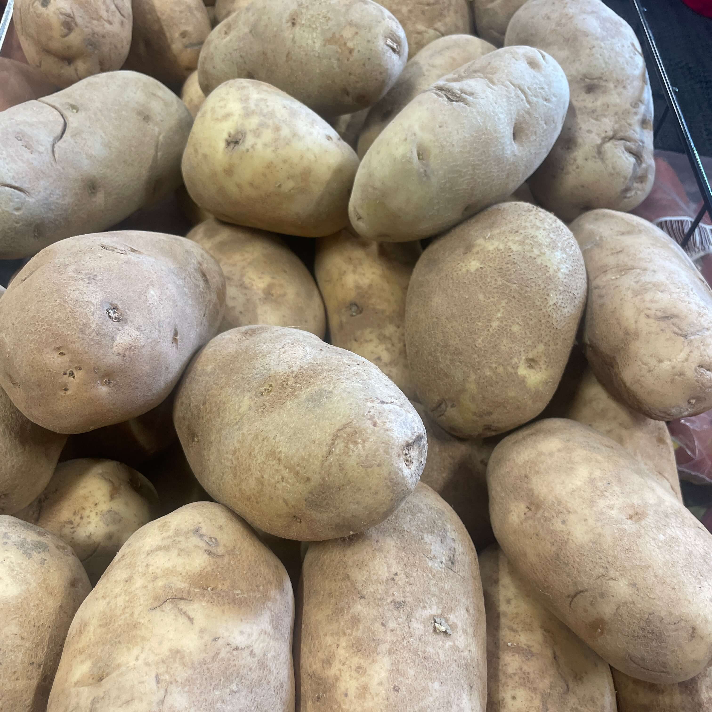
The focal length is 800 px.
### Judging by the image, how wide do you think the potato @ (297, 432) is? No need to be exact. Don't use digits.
Eight centimetres.

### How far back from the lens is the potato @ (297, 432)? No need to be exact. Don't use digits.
Thirty-three centimetres.

